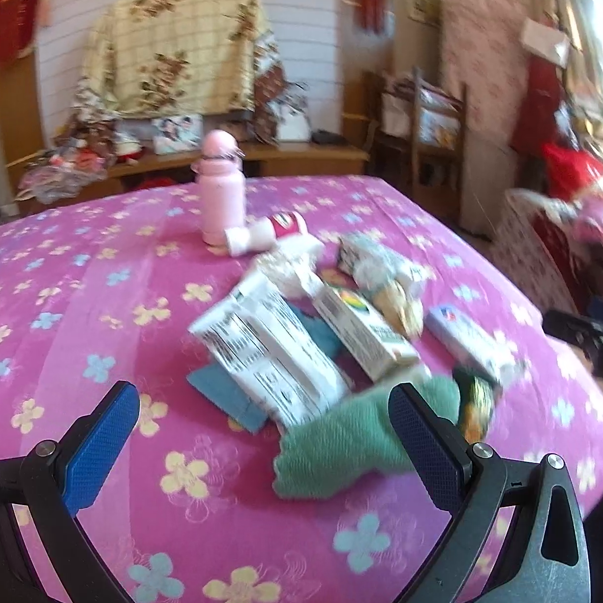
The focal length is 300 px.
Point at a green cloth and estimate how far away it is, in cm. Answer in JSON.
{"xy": [323, 454], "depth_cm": 15.9}
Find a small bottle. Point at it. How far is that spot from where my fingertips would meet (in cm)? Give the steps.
Where the fingertips would meet: at (263, 383), depth ~ 13.1 cm
Small bottle: at (258, 236), depth ~ 40.1 cm
Ahead = object depth - fingertip depth = 40.1 - 13.1 = 27.0 cm
Right of the fingertips ~ -0.8 cm
Down from the fingertips ~ -12.5 cm
Total distance = sqrt(ahead**2 + right**2 + down**2) = sqrt(27.0**2 + (-0.8)**2 + (-12.5)**2) = 29.8 cm
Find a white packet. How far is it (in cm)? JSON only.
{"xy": [253, 334], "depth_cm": 22.4}
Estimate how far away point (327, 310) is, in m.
0.28
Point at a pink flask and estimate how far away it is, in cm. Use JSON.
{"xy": [220, 176], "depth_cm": 38.5}
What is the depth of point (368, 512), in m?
0.16
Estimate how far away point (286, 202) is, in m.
0.60
